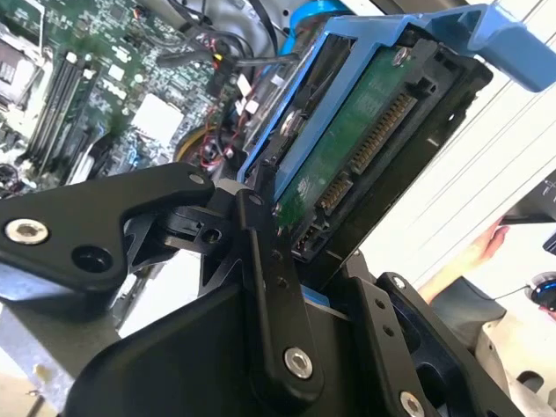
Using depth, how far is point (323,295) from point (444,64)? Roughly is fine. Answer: Taking depth into account, point (323,295) and point (444,64) are 8 cm apart.
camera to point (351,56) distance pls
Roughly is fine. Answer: The distance from the camera to point (351,56) is 12 cm.
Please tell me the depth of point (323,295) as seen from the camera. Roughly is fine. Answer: From the lens, point (323,295) is about 12 cm away.
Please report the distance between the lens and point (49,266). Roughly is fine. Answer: Along the camera's viewing axis, point (49,266) is 6 cm out.
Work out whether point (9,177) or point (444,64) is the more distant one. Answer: From the camera's viewpoint, the farther of point (9,177) and point (444,64) is point (9,177).
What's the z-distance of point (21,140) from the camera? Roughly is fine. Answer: From the look of it, point (21,140) is 42 cm from the camera.
